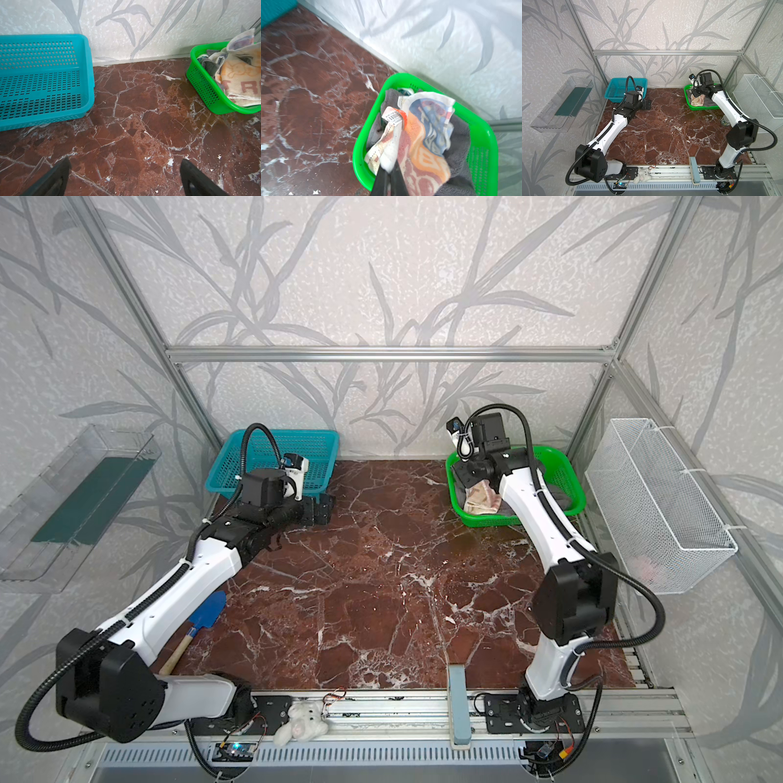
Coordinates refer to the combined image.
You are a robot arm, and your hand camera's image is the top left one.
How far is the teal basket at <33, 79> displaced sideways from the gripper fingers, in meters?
0.304 to the left
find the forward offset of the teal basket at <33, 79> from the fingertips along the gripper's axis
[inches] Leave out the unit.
12.4
